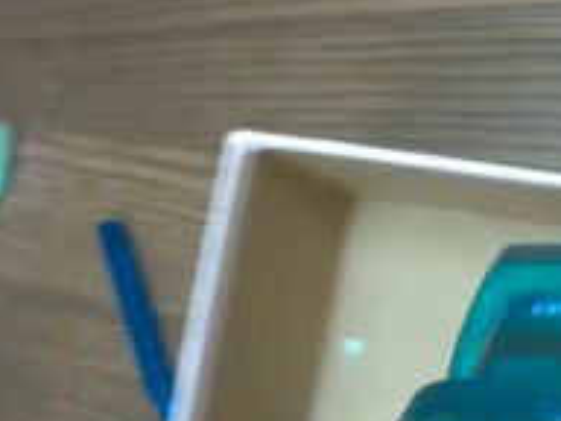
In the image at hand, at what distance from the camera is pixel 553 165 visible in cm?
37.9

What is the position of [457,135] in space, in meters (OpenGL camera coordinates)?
(0.075, 0.032, -0.400)

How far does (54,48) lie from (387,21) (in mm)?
167

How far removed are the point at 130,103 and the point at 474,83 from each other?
164mm

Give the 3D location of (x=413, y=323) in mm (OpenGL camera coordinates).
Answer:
(56, -47, -394)

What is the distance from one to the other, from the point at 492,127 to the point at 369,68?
62 millimetres

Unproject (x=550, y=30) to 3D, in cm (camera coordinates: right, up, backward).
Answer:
(11.2, 7.5, -39.0)

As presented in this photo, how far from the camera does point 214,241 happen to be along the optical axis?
322mm

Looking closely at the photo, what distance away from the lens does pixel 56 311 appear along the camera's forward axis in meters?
0.47

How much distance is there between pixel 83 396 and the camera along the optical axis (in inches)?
18.02

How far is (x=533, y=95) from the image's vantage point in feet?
1.27

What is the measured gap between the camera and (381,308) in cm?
40.1

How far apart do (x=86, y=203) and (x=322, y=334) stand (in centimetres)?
13.7

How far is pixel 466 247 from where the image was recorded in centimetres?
39.0

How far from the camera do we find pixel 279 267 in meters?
0.36

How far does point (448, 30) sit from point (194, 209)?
5.45 inches

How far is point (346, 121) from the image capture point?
1.389 feet
